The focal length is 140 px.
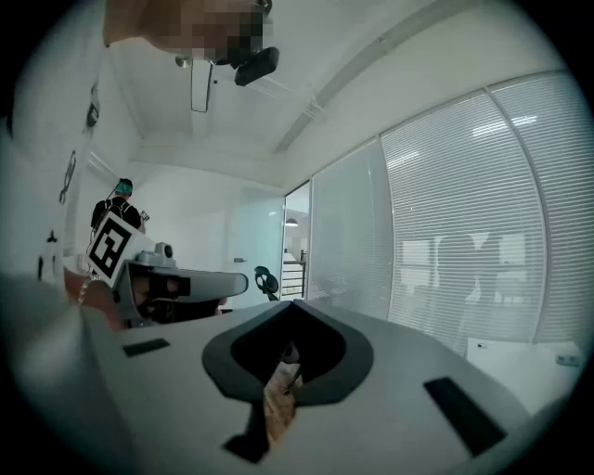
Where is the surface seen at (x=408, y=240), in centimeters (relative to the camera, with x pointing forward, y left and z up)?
(85.4, -80.1, -6.3)

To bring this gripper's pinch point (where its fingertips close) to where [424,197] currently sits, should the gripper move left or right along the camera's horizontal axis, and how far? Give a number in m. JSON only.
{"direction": "right", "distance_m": 0.895}

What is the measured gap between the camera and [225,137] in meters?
2.221

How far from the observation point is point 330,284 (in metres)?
1.446

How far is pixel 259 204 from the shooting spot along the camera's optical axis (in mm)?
2439

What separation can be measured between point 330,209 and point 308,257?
689 mm

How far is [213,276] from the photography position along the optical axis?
13.3 centimetres

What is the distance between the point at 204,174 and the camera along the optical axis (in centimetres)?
198.7

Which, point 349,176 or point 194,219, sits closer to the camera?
point 349,176

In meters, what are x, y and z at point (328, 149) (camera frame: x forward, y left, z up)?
(1.690, -0.409, 1.094)

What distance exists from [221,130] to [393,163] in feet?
9.238

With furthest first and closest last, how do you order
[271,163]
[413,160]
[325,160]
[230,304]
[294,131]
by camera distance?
[271,163] > [294,131] > [230,304] > [325,160] > [413,160]

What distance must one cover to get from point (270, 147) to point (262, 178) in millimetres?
774

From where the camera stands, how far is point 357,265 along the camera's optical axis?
3.974ft

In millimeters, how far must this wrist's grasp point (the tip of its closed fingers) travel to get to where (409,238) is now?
1102

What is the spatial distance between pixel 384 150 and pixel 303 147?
5.102 feet

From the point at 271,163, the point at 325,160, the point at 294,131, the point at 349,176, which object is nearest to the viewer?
the point at 349,176

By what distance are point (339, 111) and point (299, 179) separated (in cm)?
118.0

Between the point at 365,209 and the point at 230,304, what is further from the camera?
the point at 230,304

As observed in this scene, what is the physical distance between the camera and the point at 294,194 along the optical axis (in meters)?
2.542

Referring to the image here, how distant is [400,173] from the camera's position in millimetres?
930

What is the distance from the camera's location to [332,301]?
1387 mm

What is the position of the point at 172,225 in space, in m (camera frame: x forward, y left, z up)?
(1.696, 1.875, 0.092)

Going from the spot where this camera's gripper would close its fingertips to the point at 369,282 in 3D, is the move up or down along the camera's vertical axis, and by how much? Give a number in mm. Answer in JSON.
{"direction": "down", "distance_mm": 378}

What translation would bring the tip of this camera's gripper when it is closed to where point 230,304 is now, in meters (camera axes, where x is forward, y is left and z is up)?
(1.908, 1.078, -1.134)

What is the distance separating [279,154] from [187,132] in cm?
188.1
